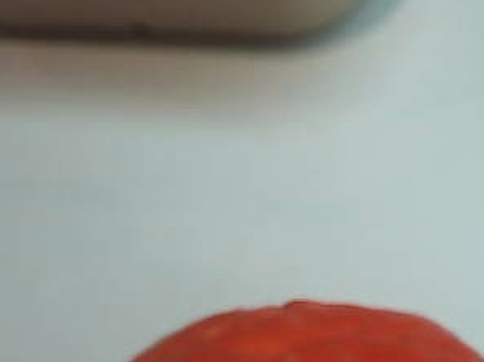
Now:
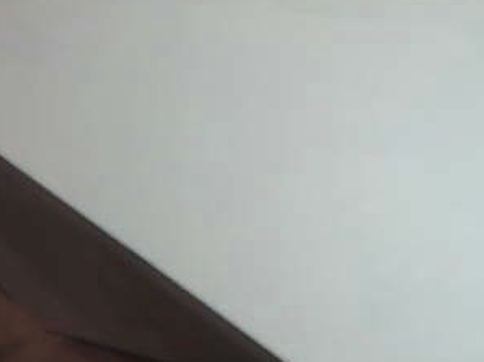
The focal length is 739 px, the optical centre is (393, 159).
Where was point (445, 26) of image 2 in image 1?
[253, 203]
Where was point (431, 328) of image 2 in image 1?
out of view
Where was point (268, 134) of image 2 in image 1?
out of view
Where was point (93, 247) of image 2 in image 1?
out of view
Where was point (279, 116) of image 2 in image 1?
out of view
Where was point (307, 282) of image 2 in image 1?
out of view
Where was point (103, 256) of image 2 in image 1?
out of view
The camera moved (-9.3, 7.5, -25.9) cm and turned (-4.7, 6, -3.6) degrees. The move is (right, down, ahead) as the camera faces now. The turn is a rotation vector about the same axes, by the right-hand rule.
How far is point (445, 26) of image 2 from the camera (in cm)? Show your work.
In image 1: (253, 203)
Lens distortion: small
With the camera's turn undone = (253, 203) rotated by (4.7, -6, 3.6) degrees = (170, 131)
Shift in x = 170 - 445 = -275 px
Pixels from centre = 170 - 393 = -223 px
Depth = (focal length * move right - pixels from centre * move ahead) / shift = (739 * (-9.3) - (-223) * (-25.9)) / (-275) = (-6872.7 - 5775.7) / (-275) = -12648.4 / (-275) = 46.0 cm
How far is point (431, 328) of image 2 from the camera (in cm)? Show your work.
In image 1: out of view, so can't triangulate
Depth by eye ≈ 33.6 cm
